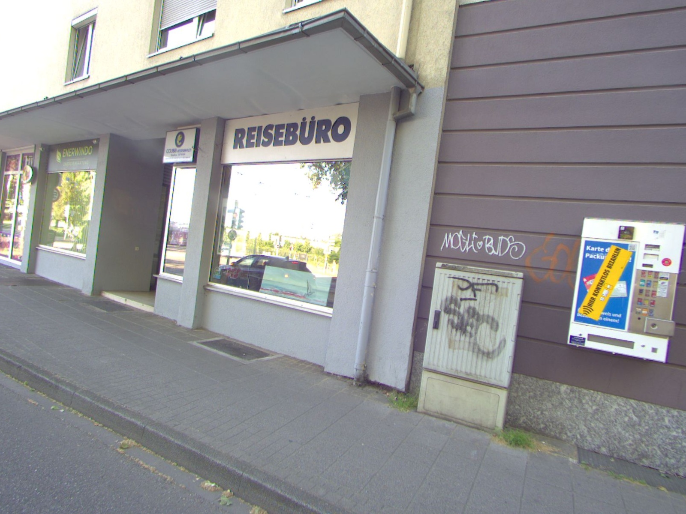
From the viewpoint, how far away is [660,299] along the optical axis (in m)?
3.29

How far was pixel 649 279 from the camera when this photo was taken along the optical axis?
11.0 feet

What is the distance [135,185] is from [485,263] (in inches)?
300

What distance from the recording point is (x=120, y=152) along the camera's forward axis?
8541 millimetres

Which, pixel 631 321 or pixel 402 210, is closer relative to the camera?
pixel 631 321

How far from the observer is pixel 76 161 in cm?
941

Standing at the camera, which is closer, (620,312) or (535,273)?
(620,312)

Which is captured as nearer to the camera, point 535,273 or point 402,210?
point 535,273

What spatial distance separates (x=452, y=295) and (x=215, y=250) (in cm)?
402

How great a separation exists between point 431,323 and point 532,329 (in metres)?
0.90

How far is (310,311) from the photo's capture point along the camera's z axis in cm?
527

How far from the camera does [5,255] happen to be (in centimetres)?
1173

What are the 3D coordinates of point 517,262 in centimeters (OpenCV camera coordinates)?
(163, 5, 400)

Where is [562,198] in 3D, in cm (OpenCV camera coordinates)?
(198, -51, 390)

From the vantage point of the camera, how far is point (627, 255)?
135 inches

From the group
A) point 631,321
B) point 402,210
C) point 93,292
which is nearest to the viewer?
point 631,321

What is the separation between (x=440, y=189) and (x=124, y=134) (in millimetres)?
6784

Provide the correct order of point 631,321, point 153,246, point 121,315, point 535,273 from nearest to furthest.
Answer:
point 631,321 < point 535,273 < point 121,315 < point 153,246

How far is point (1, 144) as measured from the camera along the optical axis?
35.9 ft

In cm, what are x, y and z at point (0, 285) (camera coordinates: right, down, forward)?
(-688, 55, 828)

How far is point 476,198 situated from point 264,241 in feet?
21.7

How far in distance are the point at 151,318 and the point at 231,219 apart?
7.29 feet

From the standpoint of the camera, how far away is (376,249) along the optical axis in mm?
4494
